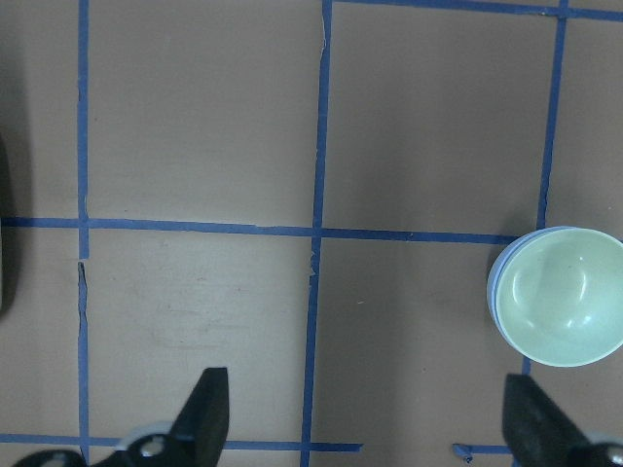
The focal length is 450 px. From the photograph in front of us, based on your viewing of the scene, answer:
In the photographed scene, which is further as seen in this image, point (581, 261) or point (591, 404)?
point (591, 404)

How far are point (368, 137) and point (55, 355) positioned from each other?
0.407 m

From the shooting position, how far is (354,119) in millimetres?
470

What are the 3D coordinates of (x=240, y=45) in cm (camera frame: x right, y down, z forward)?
(-7.4, -19.3, 45.9)

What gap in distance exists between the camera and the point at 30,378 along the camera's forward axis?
487 millimetres

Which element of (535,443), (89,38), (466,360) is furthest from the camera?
(466,360)

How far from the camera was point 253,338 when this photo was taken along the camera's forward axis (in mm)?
489

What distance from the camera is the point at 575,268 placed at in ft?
1.568

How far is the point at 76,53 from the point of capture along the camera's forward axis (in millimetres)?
453

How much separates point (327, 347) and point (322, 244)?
11.4cm

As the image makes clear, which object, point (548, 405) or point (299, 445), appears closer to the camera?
point (548, 405)

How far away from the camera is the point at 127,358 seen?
0.487 metres

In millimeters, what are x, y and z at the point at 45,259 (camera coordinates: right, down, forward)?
(-282, 25, 474)

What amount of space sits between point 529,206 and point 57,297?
20.23 inches

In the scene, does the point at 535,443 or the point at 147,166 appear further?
the point at 147,166

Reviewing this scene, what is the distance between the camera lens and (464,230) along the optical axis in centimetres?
48.8

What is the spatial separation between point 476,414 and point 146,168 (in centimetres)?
45.1

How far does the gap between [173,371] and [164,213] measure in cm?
17.1

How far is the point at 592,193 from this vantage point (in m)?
0.491

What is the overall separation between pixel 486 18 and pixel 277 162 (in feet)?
0.856

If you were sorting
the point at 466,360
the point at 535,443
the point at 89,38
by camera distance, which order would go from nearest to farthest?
1. the point at 535,443
2. the point at 89,38
3. the point at 466,360

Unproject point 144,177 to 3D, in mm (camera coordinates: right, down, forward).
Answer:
(-176, -60, 469)

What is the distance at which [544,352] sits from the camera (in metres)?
0.448
